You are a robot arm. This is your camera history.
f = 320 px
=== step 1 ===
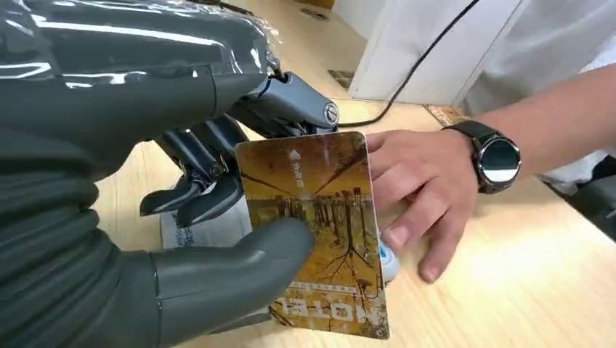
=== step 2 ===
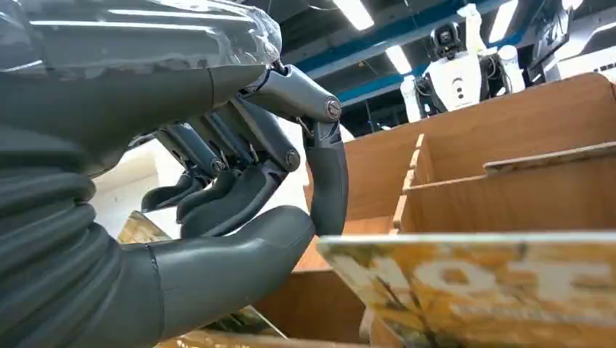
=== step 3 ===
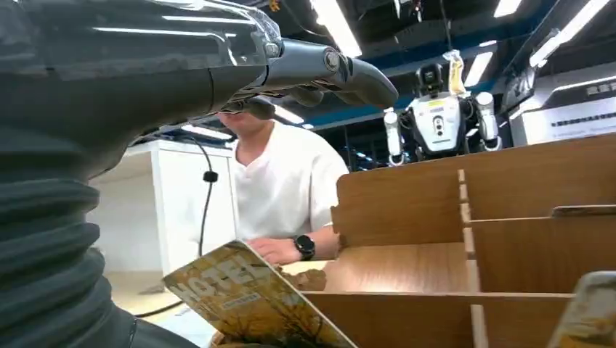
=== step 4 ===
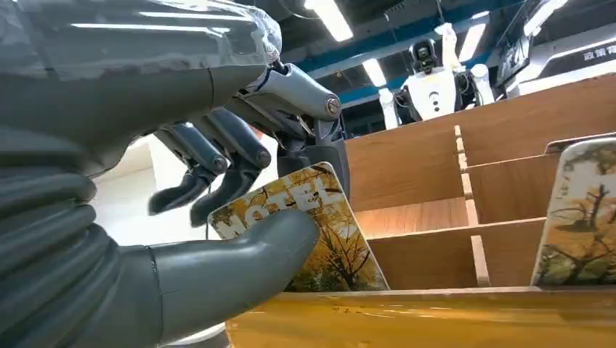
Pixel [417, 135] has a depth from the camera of 23 cm.
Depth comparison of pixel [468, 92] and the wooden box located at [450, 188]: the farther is pixel [468, 92].
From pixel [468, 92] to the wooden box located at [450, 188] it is 184 cm.
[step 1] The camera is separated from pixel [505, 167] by 28 cm.
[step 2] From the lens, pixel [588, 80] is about 17 cm away.
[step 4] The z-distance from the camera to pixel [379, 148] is 24 cm.
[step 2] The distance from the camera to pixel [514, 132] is 19 cm.
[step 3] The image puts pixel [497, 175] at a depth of 21 cm.
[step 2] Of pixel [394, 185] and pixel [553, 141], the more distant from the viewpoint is pixel [394, 185].
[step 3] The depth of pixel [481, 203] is 22 cm.
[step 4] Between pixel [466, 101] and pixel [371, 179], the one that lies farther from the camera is pixel [466, 101].
